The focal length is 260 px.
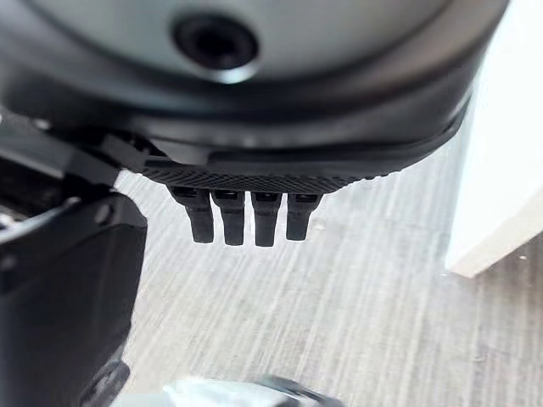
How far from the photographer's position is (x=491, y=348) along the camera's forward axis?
50.4 cm

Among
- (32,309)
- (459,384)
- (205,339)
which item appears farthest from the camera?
(205,339)

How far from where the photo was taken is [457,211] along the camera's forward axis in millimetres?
626

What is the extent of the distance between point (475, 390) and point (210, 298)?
61.7cm

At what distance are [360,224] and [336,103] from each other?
0.665m

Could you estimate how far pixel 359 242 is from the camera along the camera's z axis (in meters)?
0.661

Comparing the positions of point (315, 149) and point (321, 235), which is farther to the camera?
point (321, 235)

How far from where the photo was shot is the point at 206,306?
71.3 cm

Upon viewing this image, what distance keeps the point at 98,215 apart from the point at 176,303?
30.21 inches

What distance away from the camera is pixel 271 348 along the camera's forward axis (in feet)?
2.041

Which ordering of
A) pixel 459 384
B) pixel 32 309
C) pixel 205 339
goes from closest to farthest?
pixel 32 309, pixel 459 384, pixel 205 339

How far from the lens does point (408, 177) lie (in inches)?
27.46

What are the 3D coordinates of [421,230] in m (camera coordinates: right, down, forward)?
(0.370, 0.044, 0.632)

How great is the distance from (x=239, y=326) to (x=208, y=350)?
0.331ft

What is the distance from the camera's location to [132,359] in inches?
28.19

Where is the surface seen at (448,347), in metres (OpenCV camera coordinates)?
(0.364, 0.277, 0.525)

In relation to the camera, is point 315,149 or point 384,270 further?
point 384,270

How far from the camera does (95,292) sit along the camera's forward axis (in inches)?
2.58

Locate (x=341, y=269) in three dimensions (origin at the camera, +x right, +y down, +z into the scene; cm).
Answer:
(17.8, 14.4, 64.7)

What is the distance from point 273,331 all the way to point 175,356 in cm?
27.9

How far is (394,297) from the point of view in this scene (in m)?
0.587

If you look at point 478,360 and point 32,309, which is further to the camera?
point 478,360

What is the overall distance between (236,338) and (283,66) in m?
0.706
